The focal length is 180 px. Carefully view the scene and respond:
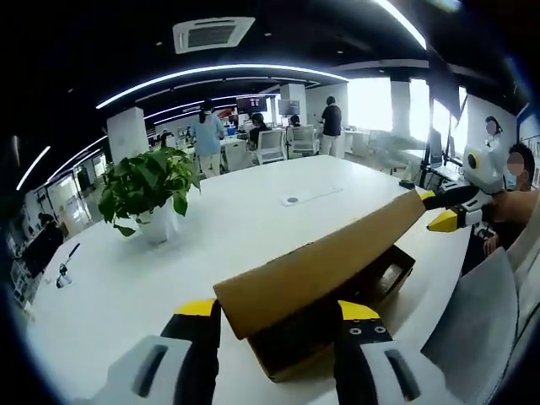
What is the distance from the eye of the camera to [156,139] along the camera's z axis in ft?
15.119

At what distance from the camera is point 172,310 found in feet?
0.952

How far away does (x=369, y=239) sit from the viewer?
5.56 inches

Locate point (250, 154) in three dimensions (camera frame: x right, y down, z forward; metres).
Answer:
(-0.489, -1.132, 2.907)

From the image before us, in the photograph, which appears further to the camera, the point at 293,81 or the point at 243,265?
the point at 293,81

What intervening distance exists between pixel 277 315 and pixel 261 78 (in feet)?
19.216

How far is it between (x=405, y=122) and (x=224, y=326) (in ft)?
16.829

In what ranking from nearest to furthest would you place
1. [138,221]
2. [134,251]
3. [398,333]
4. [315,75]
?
[398,333]
[138,221]
[134,251]
[315,75]

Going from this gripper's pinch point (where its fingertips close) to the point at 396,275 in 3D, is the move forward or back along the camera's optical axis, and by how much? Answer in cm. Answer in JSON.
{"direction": "forward", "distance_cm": 12.6}

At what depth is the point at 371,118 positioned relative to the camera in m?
3.859

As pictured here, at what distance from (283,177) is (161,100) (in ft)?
19.360

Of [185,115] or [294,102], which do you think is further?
[185,115]

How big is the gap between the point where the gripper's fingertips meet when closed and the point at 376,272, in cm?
22.1

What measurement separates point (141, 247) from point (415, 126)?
5161 millimetres

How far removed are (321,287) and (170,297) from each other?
36.3cm

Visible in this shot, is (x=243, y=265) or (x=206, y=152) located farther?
(x=206, y=152)

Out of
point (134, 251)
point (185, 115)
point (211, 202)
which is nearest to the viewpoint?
point (134, 251)

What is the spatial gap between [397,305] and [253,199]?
601mm

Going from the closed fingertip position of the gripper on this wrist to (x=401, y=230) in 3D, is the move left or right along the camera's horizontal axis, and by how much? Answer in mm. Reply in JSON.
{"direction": "right", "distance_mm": 134}

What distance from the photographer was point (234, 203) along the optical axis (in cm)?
68.1

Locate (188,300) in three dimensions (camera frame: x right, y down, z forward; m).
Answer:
(-0.190, 0.170, 0.314)

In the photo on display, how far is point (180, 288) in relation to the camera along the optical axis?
0.341m

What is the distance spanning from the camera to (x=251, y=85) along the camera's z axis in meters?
4.718

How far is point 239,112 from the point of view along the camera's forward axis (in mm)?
2736

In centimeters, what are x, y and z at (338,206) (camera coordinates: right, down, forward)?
(21.3, -5.0, 60.3)

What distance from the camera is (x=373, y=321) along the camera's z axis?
0.077 metres

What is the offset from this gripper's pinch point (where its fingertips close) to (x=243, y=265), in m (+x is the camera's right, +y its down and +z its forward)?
(-0.079, 0.054, 0.275)
